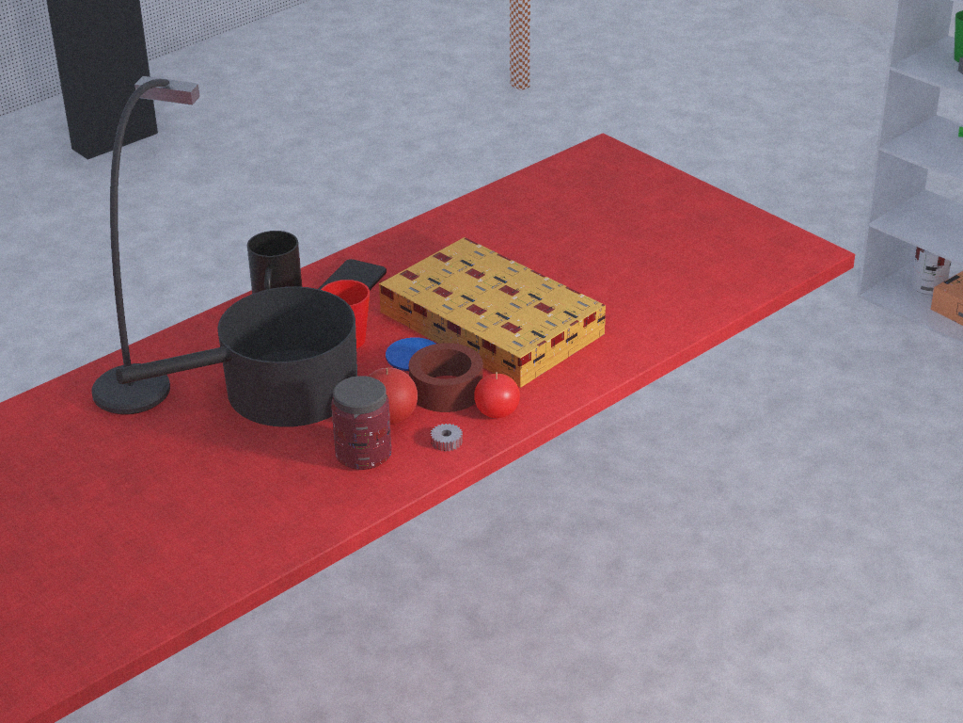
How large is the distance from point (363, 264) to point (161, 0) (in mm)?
2934

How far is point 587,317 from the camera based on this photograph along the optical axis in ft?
8.580

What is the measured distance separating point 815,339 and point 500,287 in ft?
5.555

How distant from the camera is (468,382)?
249.5cm

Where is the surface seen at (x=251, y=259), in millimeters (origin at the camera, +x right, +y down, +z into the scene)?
(-359, -159, 2686)

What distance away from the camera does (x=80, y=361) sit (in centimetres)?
415.1

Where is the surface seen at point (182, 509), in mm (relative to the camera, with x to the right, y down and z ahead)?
(-406, 201, 2338)

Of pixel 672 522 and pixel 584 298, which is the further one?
pixel 672 522

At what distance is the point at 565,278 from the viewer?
2.806m

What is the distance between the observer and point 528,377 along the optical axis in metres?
2.563

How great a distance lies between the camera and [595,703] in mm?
3210

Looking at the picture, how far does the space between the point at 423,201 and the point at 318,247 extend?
360 mm

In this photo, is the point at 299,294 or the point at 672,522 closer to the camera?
the point at 299,294

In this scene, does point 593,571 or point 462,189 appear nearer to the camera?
point 593,571

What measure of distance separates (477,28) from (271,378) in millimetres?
3467

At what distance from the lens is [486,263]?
2743 mm

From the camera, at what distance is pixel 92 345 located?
421.0cm

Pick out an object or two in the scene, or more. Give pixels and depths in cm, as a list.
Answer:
- box (493, 310): 263.1 cm
- pot (276, 338): 262.3 cm
